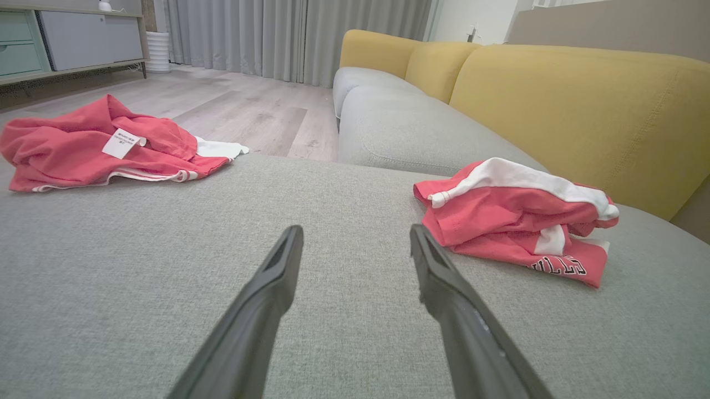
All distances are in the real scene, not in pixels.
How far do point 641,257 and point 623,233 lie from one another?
6.9 cm

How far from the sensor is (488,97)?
119.5 centimetres

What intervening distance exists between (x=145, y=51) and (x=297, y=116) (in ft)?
5.096

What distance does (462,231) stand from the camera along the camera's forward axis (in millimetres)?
255

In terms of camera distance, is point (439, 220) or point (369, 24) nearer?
point (439, 220)

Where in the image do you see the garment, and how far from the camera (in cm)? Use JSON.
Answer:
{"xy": [510, 221], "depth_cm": 26.3}

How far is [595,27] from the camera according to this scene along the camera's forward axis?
103.0 cm

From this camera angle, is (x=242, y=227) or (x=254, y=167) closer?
(x=242, y=227)

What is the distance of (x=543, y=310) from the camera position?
0.739ft

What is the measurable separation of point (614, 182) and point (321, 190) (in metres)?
0.759

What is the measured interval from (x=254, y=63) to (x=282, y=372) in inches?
151.77

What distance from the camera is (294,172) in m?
0.383

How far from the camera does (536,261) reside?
0.822ft

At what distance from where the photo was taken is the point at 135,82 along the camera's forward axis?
216.1 centimetres

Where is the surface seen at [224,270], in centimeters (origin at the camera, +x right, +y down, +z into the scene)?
(-10.2, 4.6, 21.1)

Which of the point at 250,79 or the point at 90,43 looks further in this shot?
the point at 250,79

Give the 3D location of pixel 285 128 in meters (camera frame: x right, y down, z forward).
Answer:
(-0.454, -0.542, 1.753)

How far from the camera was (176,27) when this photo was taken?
303.1 centimetres
